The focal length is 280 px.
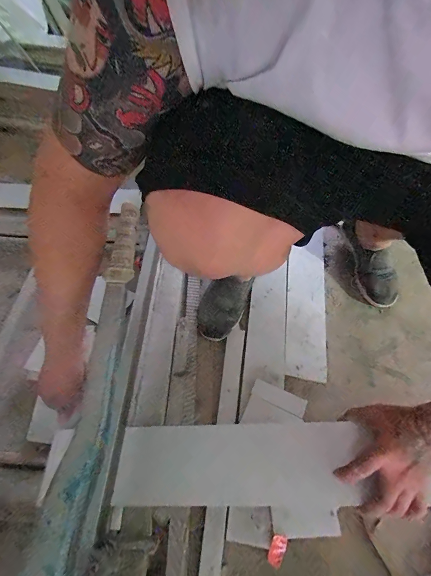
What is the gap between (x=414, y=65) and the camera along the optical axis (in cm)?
17.7

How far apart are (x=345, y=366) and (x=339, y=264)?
0.797 feet

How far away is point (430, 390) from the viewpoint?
57.1 cm

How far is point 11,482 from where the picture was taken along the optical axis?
17.51 inches

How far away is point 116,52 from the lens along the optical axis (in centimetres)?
18.6

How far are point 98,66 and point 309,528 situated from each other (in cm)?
60.4

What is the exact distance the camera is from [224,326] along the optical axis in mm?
604

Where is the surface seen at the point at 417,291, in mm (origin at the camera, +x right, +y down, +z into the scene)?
(473, 9, 659)

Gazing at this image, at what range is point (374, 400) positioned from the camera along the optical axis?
56.2 centimetres

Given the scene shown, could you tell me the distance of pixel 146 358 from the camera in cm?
53.1

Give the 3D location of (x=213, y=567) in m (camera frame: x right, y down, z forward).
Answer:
(-0.003, 0.403, 0.408)

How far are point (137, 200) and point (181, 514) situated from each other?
47.3cm

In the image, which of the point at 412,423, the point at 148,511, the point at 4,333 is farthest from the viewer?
the point at 4,333

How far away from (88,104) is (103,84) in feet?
0.089

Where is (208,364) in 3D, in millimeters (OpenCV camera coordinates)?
(-15, 156, 570)

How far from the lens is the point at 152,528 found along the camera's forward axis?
15.93 inches

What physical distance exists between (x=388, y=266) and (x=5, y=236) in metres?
0.948

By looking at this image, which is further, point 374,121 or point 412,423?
point 412,423

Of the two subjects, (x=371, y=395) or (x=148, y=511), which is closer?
(x=148, y=511)

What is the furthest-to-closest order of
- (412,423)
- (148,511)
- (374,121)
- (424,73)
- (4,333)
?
(4,333)
(148,511)
(412,423)
(374,121)
(424,73)

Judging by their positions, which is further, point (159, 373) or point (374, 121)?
point (159, 373)

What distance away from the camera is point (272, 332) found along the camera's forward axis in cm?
61.8

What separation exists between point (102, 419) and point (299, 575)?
39.5cm
